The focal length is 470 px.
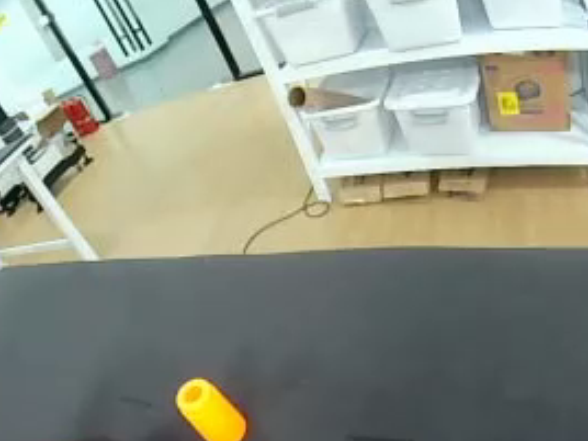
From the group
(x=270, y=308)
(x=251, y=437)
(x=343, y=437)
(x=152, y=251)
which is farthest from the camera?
(x=152, y=251)

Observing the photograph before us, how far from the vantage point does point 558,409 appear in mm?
246

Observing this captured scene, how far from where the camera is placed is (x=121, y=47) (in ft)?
12.501

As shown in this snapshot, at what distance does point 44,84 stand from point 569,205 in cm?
461.3

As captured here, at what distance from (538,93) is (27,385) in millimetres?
1558

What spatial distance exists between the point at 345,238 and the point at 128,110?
3.394 metres

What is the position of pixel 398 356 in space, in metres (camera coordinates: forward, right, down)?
(0.326, 0.078, 0.098)

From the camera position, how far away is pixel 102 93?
4.186 m

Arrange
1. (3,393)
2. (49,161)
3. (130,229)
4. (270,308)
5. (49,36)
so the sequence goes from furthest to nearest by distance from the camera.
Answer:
(49,36)
(49,161)
(130,229)
(3,393)
(270,308)

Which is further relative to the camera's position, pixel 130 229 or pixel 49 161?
pixel 49 161

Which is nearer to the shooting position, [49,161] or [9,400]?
[9,400]

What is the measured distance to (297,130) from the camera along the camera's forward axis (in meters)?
1.633

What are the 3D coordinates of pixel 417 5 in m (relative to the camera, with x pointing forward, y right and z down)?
(1.174, 0.343, -0.616)

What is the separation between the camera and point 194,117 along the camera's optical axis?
3.327 meters

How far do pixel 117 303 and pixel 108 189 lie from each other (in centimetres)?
258.8

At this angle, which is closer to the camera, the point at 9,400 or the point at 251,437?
the point at 251,437

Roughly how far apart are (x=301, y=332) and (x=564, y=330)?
0.211 metres

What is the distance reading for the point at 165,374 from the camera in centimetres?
39.1

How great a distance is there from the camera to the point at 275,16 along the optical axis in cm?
134.3

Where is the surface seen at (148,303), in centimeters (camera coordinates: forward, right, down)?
(48.4, -15.9, 8.8)

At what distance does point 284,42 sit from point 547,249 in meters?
1.228

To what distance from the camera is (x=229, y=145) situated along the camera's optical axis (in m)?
2.631

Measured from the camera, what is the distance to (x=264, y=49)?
1472mm
